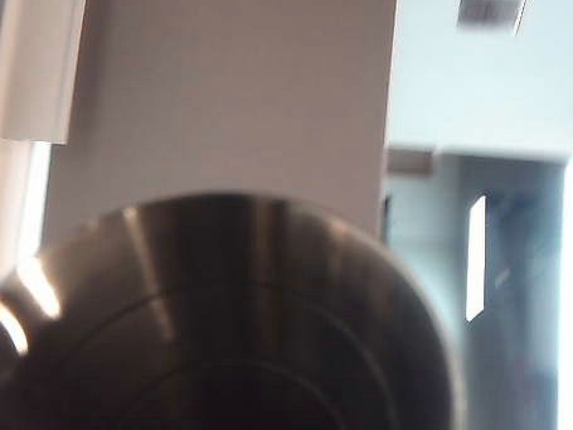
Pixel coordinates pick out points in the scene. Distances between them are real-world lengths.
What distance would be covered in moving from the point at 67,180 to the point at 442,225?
314.6 cm

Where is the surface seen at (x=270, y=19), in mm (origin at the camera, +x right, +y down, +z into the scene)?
(-15, -186, 544)

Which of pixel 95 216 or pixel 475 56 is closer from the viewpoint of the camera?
pixel 95 216

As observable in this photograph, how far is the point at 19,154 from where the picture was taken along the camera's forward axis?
549mm

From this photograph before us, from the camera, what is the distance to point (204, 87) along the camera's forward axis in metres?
0.542

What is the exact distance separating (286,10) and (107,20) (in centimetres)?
17.2

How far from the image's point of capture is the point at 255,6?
0.546m

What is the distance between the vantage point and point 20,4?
0.524 m

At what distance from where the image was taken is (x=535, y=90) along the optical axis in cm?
187.9

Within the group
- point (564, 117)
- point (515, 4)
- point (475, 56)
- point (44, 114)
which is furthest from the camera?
point (564, 117)

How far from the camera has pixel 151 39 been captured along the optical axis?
55.1cm

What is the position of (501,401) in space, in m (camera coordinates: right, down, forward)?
(1.307, 1.130, 3.457)

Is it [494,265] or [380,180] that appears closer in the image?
[380,180]

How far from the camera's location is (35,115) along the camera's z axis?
52.0 centimetres

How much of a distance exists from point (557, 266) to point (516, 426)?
0.996m

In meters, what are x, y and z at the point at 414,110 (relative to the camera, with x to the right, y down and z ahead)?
(0.455, -0.370, 2.006)

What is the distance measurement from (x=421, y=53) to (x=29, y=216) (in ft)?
4.972

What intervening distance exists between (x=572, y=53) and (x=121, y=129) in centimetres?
165.5

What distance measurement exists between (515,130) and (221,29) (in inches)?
68.24

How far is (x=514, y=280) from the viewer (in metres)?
3.439

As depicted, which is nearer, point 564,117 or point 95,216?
point 95,216

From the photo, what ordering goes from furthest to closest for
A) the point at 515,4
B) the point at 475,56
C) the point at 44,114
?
the point at 475,56 > the point at 515,4 > the point at 44,114

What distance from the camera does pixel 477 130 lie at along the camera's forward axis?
2.049m
